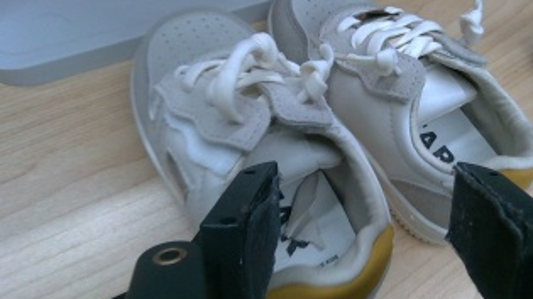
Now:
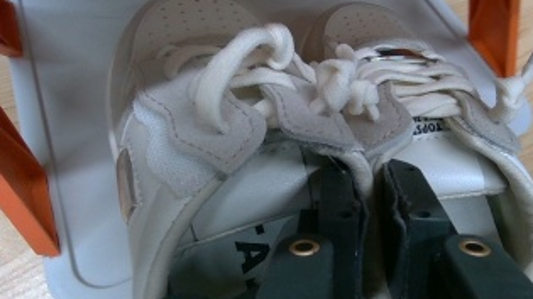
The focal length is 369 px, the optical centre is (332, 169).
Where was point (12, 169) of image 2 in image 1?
out of view
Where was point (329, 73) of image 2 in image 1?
moved
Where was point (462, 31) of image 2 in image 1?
out of view
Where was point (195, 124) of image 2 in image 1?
moved
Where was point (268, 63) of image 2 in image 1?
moved
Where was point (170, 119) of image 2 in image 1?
moved
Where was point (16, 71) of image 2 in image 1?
out of view
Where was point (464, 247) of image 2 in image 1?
on the gripper
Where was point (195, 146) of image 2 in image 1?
moved
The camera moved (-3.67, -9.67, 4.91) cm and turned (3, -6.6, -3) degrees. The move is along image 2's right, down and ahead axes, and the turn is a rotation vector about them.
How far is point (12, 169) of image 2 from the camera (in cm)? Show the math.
Same point in image 1: out of view, so can't triangulate
Depth ~ 13.5 cm
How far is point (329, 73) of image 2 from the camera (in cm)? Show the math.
Same point in image 1: it moved, so can't triangulate
Depth ~ 9.7 cm
